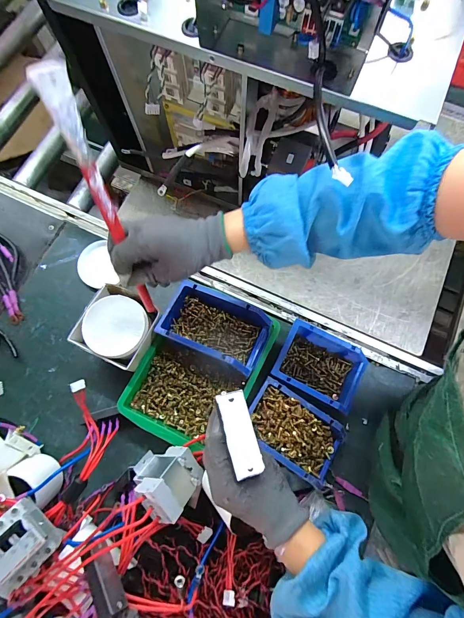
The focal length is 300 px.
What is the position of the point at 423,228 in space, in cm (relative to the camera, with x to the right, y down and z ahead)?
(17.5, -7.4, 27.7)

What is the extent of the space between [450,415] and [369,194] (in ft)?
0.626

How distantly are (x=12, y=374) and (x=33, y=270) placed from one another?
0.683ft

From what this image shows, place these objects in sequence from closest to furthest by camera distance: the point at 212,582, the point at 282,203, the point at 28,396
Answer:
the point at 282,203
the point at 212,582
the point at 28,396

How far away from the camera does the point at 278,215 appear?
0.996 feet

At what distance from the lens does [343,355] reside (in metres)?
0.541

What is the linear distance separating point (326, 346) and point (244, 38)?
1.536ft

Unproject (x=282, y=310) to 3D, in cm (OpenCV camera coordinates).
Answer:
(10.5, 0.3, 62.3)

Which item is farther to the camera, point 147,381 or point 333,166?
point 147,381

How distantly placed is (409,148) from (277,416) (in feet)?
1.242

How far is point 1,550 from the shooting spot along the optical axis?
0.357 m

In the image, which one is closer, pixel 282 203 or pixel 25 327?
pixel 282 203

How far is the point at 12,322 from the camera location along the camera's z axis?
57.8 cm

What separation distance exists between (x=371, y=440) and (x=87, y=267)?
616 millimetres

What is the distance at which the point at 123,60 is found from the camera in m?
0.491

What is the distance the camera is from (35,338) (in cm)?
57.3

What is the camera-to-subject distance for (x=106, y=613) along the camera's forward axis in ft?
1.138

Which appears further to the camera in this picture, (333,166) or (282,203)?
(282,203)

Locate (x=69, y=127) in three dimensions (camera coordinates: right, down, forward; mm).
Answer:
(-131, -147, 244)

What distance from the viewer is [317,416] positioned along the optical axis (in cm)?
47.7

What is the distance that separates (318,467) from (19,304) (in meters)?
0.618

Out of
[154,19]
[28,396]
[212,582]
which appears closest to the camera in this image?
[154,19]

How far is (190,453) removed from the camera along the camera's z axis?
434 mm
